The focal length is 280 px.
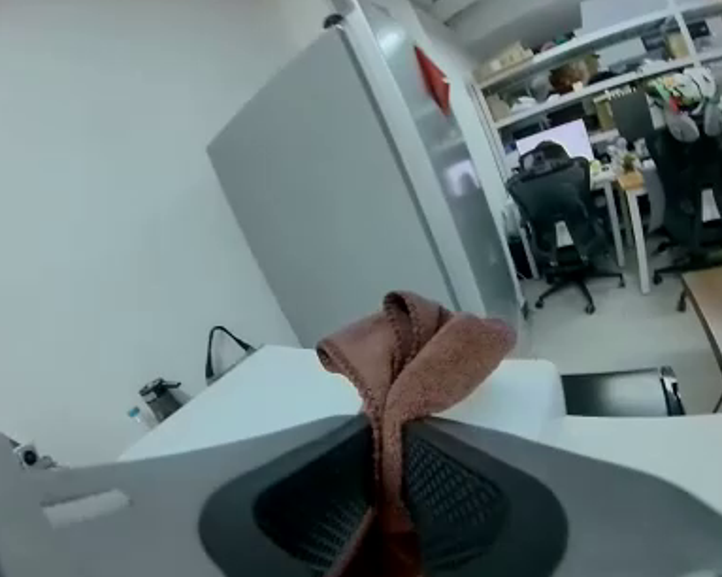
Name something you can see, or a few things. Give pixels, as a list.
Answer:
- cloth [408, 362]

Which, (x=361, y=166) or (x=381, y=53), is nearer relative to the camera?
(x=381, y=53)

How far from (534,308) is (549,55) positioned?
2.256 meters

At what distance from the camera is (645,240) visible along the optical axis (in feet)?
5.855

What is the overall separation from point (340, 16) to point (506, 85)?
2711 millimetres

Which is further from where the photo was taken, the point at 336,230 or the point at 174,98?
the point at 174,98

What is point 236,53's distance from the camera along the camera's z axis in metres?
0.892

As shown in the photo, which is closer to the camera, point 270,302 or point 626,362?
point 270,302

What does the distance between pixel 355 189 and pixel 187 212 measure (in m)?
0.568

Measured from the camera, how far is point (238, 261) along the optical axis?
880 mm

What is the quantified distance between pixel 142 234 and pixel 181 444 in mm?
645

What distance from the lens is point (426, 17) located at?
6.575ft

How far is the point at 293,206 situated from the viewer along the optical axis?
2.101ft

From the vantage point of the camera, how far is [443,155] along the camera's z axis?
0.508 m

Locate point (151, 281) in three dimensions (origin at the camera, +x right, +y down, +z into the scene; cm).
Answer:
(-57.6, -1.3, 70.7)

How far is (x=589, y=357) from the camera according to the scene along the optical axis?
49.70 inches

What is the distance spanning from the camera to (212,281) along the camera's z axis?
0.820 metres

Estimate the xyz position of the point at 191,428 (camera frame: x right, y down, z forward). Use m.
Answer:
(-0.224, 0.183, 0.333)
